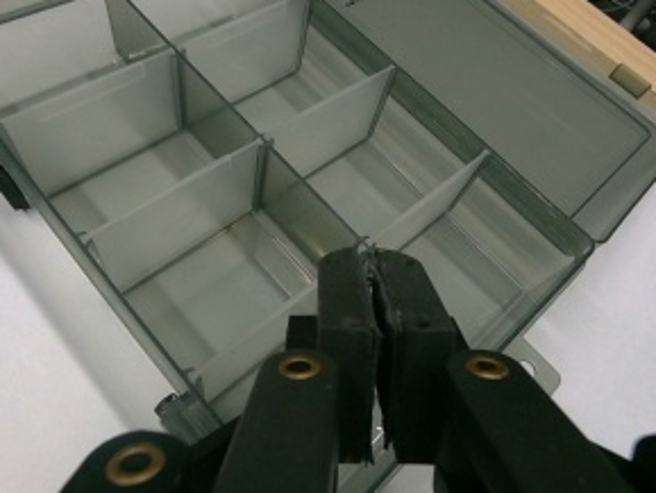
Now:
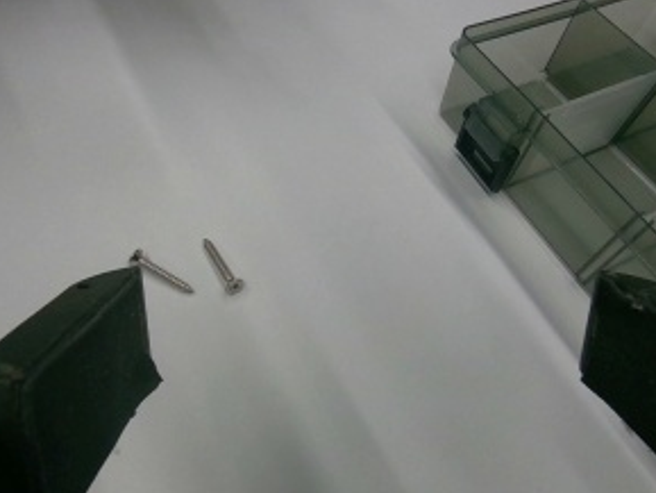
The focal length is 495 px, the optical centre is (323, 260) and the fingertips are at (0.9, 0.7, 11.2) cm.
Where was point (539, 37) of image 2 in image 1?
[67, 19]
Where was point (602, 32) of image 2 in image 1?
[127, 11]
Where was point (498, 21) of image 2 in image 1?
out of view
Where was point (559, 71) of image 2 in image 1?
[129, 52]
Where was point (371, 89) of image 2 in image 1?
out of view
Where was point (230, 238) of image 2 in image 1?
out of view
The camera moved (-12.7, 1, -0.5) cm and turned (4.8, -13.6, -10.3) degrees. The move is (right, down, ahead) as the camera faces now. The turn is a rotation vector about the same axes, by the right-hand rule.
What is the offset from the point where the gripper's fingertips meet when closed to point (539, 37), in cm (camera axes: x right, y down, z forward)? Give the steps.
Match in image 1: (67, 19)
Lens distortion: small
With the camera's turn undone = (67, 19) rotated by (-4.8, 13.6, 10.3) degrees = (245, 57)
Shift in x = 245 − 539 = -294 px
Pixels from centre = 245 − 323 = -78 px
Depth = (focal length × move right − pixels from centre × move ahead) ÷ shift = (495 × (-12.7) − (-78) × (-0.5)) ÷ (-294) = (-6286.5 − 39) ÷ (-294) = -6325.5 ÷ (-294) = 21.5 cm
Right of the camera = (x − centre x) × depth ÷ focal length = (539 − 323) × 21.5 ÷ 495 = 9.4 cm
Down from the camera = (y − centre y) × depth ÷ focal length = (37 − 260) × 21.5 ÷ 495 = -9.7 cm
Offset = (right, down, depth) − fingertips = (9.4, -9.7, 21.5) − (0.9, 0.7, 11.2) = (8.5, -10.4, 10.3) cm
Between the fingers? no
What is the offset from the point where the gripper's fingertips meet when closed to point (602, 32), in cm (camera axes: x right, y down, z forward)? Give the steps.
Match in image 1: (127, 11)
Lens distortion: small
With the camera's turn undone = (127, 11) rotated by (-4.8, 13.6, 10.3) degrees = (297, 54)
Shift in x = 297 − 602 = -305 px
Pixels from centre = 297 − 323 = -26 px
Depth = (focal length × move right − pixels from centre × move ahead) ÷ shift = (495 × (-12.7) − (-26) × (-0.5)) ÷ (-305) = (-6286.5 − 13) ÷ (-305) = -6299.5 ÷ (-305) = 20.7 cm
Right of the camera = (x − centre x) × depth ÷ focal length = (602 − 323) × 20.7 ÷ 495 = 11.7 cm
Down from the camera = (y − centre y) × depth ÷ focal length = (32 − 260) × 20.7 ÷ 495 = -9.5 cm
Offset = (right, down, depth) − fingertips = (11.7, -9.5, 20.7) − (0.9, 0.7, 11.2) = (10.8, -10.2, 9.5) cm
Between the fingers? no
